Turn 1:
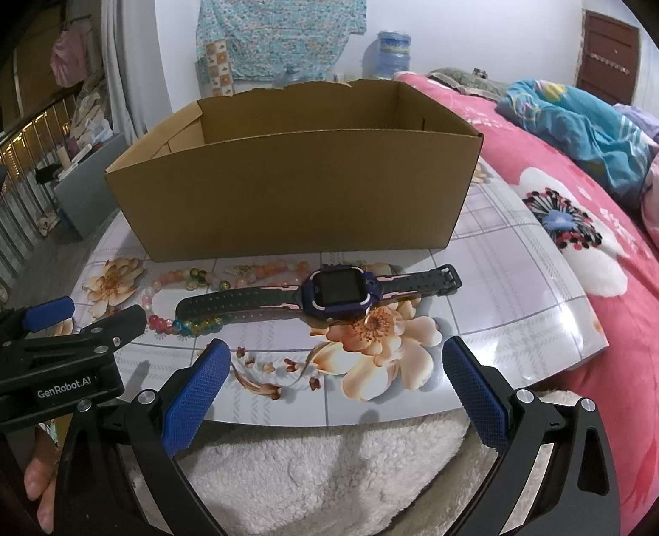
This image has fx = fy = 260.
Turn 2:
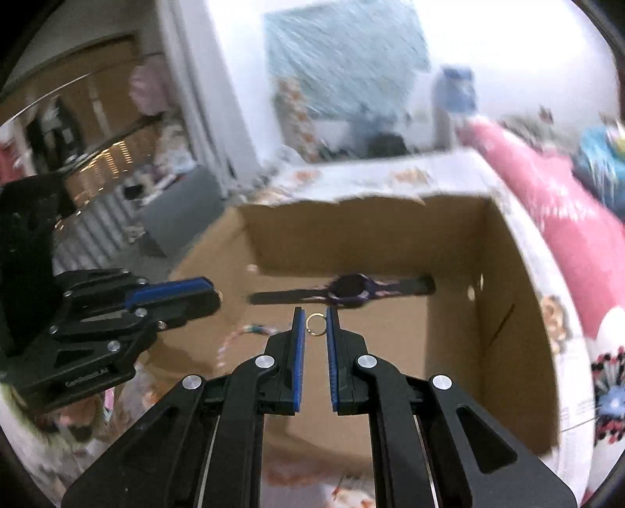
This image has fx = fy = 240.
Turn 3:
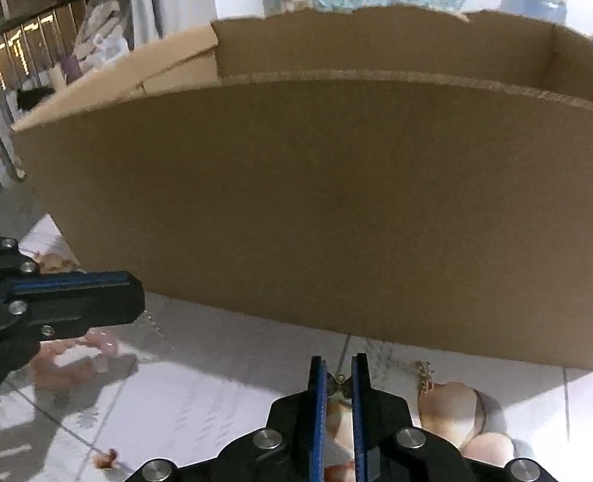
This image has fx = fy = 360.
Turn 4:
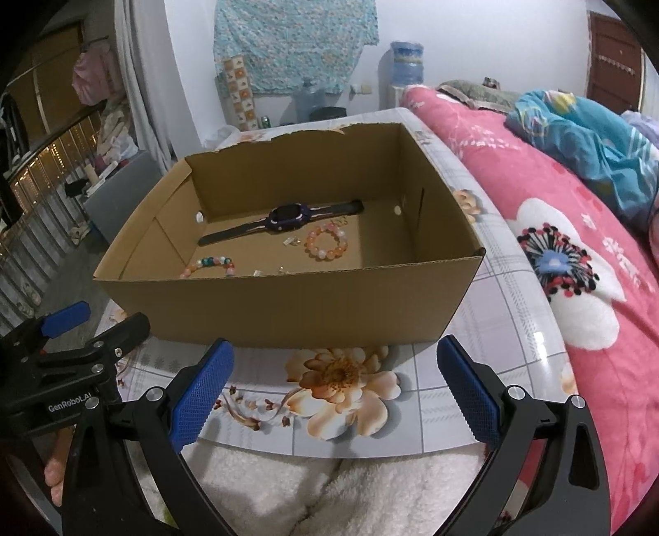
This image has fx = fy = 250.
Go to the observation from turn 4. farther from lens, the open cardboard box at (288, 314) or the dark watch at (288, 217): the dark watch
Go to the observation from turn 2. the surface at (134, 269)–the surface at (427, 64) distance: 2651 mm
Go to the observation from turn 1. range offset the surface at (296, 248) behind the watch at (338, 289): 36 mm
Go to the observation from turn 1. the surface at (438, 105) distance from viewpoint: 189 mm
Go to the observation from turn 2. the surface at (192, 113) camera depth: 1311 mm
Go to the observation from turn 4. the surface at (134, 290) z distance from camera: 138 mm
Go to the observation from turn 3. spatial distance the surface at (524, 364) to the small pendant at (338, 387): 75 mm
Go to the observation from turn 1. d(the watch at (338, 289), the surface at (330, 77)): 2097 mm
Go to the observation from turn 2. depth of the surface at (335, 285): 260 mm
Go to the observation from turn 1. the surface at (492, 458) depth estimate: 113 mm
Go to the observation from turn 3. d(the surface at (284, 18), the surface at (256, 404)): 255 mm
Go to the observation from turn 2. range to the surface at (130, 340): 75 mm
